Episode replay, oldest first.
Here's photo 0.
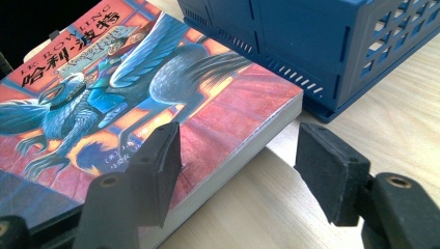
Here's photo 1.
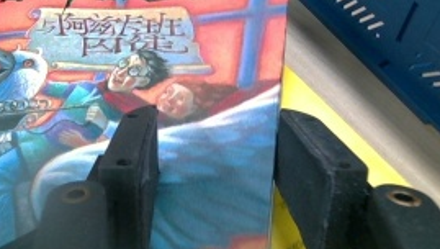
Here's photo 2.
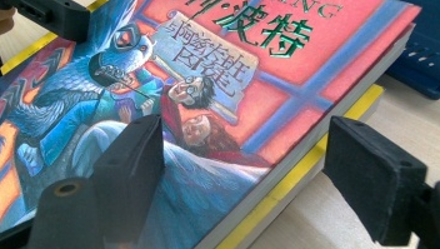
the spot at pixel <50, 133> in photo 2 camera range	0.12 metres
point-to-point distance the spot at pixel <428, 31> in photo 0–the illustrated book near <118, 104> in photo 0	0.25 metres
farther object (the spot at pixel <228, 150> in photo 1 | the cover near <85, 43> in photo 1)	the cover near <85, 43> in photo 1
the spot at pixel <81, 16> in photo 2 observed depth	0.16 metres
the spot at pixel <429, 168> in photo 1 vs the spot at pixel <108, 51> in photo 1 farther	the spot at pixel <429, 168> in photo 1
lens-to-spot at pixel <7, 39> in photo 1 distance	0.14 metres
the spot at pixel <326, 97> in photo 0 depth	0.17 metres
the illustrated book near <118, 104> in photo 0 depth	0.15 metres
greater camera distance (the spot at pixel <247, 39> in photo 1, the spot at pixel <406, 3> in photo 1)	the spot at pixel <406, 3> in photo 1
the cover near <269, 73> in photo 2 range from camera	0.11 metres
